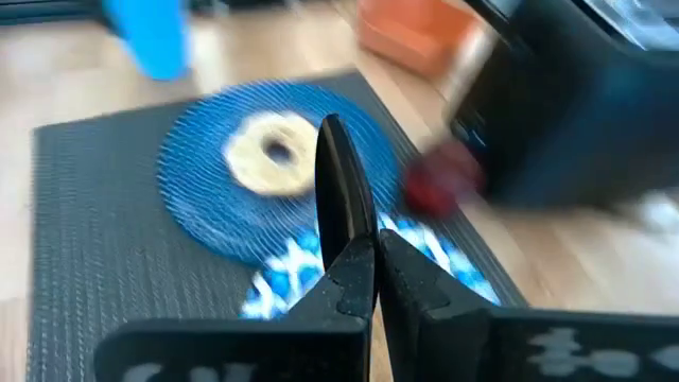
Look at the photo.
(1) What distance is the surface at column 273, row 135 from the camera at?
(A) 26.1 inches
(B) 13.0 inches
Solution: B
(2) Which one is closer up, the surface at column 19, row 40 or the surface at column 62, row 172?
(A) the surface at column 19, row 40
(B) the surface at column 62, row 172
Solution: B
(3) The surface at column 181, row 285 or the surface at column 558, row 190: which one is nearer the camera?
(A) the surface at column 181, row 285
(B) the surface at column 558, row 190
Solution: A
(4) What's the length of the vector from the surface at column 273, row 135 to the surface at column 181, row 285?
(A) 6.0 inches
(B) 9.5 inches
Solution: A
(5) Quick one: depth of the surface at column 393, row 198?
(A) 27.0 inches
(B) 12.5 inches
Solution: B
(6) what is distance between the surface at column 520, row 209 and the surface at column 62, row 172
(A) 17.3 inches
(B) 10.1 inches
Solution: A
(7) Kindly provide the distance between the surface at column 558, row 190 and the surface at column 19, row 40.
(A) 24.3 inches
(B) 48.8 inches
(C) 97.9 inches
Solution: A
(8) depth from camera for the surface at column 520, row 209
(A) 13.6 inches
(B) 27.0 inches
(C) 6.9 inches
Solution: A
